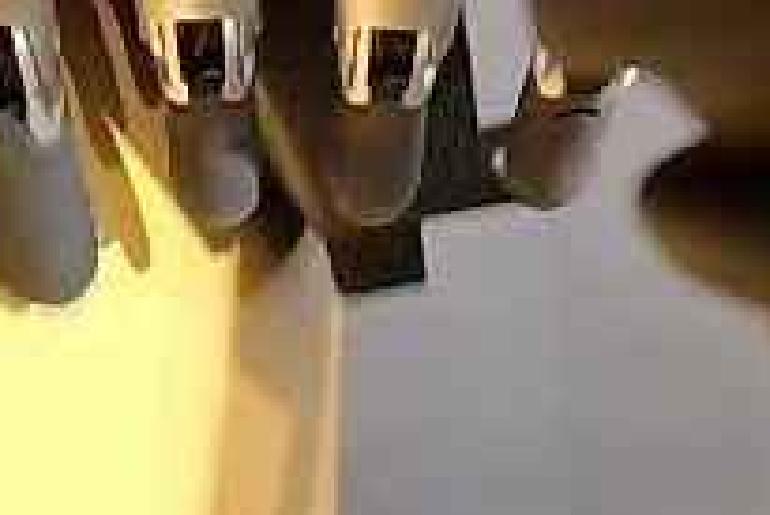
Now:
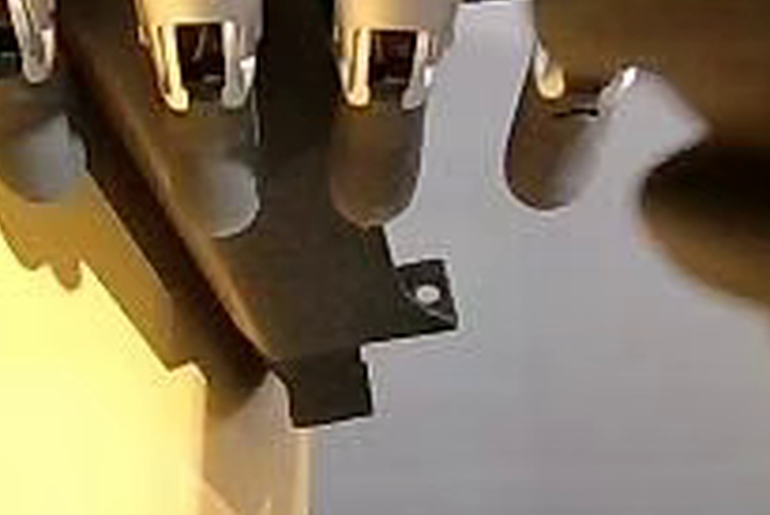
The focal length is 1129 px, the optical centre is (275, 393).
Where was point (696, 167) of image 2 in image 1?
on the gripper
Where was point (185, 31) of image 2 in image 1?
on the gripper
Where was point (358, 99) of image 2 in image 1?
on the gripper
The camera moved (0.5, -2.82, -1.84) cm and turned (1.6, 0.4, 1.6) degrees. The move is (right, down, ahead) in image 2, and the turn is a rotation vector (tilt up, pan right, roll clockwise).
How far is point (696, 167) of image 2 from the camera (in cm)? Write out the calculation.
In image 1: it moves with the camera, so can't triangulate
Estimated depth: about 6.4 cm
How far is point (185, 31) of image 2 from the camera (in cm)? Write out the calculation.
In image 1: it moves with the camera, so can't triangulate
Estimated depth: about 13.4 cm
